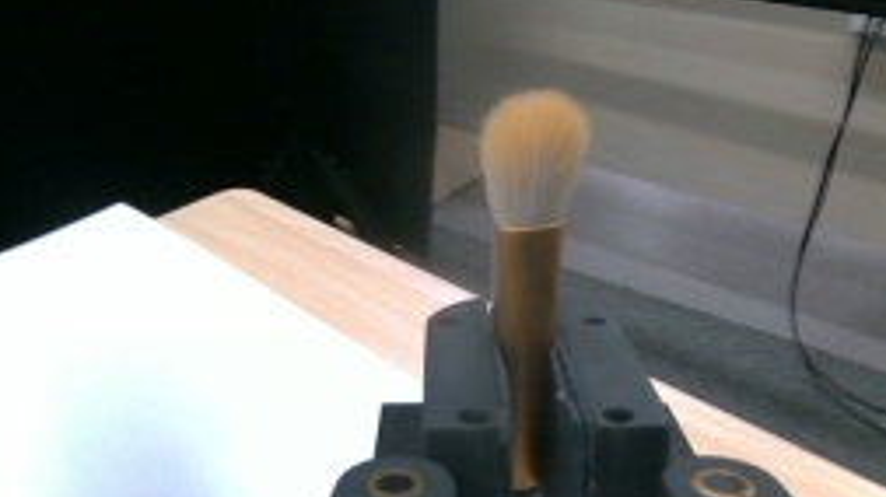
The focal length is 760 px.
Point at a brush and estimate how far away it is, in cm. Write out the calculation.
Pixel: (537, 131)
Endpoints: (534, 92), (534, 484)
Size in the image = 484 - 92 = 392 px
Actual size ≈ 4.8 cm
Distance = focal length × actual size / size in the image = 760 × 4.8 / 392 = 9.3 cm
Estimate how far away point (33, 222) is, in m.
1.252
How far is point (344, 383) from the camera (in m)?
0.398
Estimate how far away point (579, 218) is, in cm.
183.1
